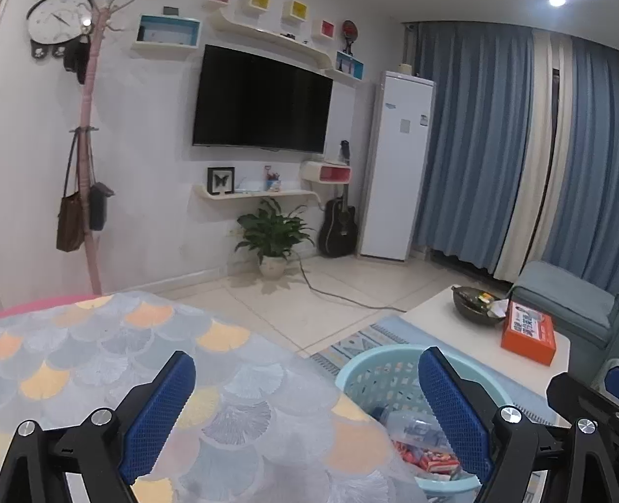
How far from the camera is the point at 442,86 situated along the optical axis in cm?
242.9

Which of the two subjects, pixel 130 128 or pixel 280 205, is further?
pixel 280 205

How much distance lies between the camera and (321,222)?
2.63 m

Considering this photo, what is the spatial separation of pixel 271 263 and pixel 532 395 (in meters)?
1.73

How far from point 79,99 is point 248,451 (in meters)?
1.73

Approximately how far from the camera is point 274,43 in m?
1.72

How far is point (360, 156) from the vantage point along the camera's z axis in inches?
107.04

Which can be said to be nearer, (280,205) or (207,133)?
(207,133)

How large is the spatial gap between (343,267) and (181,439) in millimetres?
2390

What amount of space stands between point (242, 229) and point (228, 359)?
1871mm

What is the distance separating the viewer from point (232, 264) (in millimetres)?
2104

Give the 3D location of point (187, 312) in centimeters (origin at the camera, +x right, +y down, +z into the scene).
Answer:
(-14.0, 6.9, 32.3)

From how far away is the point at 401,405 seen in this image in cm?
47.0

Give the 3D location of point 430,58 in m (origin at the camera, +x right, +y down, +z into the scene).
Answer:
(1.217, -1.986, 2.448)

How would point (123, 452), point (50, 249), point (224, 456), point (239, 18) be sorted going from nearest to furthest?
point (123, 452)
point (224, 456)
point (50, 249)
point (239, 18)

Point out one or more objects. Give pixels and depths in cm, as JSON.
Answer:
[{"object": "cloth-covered table", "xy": [88, 369], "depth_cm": 21.1}]

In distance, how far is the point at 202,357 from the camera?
10.32 inches

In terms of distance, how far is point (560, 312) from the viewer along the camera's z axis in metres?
1.21
